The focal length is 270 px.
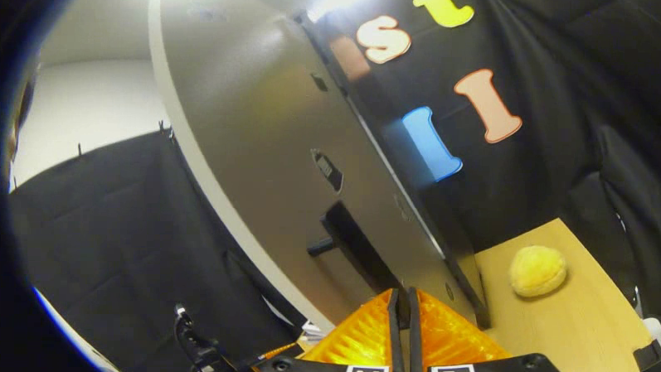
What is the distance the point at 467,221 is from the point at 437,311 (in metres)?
0.923

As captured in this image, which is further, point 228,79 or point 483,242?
point 483,242

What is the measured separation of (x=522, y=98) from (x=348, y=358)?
1088 mm

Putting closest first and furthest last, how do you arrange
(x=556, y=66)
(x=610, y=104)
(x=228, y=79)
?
(x=228, y=79) → (x=610, y=104) → (x=556, y=66)

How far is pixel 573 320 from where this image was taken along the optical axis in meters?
0.335

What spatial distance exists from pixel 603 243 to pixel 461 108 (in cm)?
86.4

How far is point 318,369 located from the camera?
0.074m

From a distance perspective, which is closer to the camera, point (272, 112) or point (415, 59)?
point (272, 112)

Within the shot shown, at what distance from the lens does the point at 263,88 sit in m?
0.212

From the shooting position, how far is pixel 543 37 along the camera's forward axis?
1.848ft

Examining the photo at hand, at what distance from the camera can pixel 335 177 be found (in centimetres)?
25.0

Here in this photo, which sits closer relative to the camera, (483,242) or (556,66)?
(556,66)

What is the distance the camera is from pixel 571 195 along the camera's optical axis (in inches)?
29.18

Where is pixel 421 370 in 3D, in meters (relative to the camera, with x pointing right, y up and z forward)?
(0.026, -0.076, 0.069)

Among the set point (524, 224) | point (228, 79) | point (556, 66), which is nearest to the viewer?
point (228, 79)

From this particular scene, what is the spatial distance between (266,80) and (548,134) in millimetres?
1027

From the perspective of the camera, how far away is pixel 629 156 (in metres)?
0.434

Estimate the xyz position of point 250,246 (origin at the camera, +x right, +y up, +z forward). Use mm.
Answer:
(-45, -37, 139)

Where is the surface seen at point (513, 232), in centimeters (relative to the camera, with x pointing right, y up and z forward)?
(73.1, -22.6, 87.4)

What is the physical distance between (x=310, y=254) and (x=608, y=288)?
2.338ft

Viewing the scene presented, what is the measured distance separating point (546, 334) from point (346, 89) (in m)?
0.725

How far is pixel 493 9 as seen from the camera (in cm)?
69.5

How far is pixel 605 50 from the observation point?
0.305m
